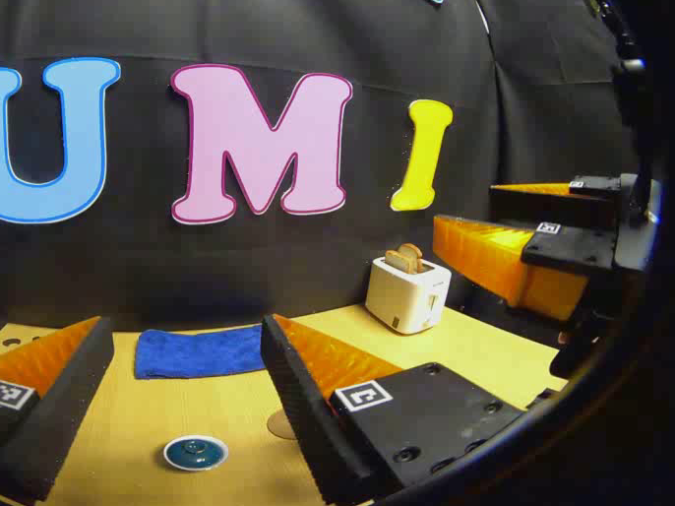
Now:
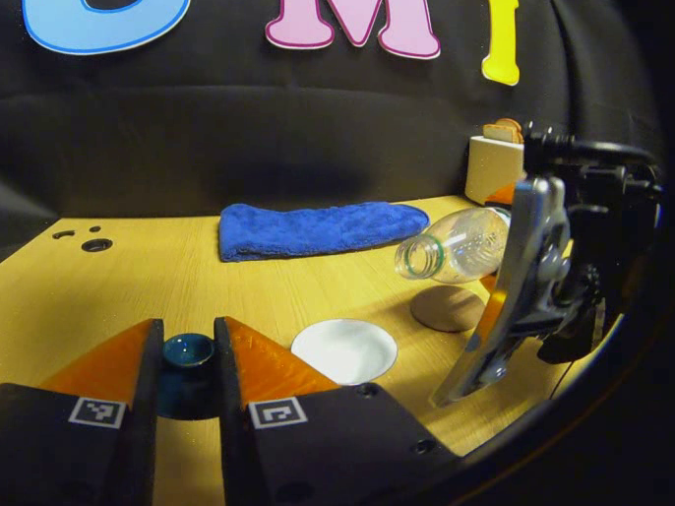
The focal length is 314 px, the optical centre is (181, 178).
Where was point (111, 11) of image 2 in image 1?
[36, 185]
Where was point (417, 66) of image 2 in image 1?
[320, 216]
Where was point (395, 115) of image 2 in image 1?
[292, 257]
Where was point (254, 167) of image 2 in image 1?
[163, 302]
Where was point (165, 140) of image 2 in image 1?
[88, 282]
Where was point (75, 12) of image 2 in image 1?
[4, 180]
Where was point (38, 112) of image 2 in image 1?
out of view
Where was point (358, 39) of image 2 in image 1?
[259, 208]
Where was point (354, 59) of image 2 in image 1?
[256, 221]
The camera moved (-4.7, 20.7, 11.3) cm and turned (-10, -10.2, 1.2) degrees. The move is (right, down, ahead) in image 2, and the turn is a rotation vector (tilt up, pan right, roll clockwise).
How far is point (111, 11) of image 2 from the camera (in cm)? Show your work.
In image 1: (36, 185)
Lens distortion: too large to triangulate
Depth ≈ 42.1 cm
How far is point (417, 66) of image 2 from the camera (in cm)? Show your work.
In image 1: (320, 216)
Lens distortion: too large to triangulate
Depth ≈ 42.1 cm
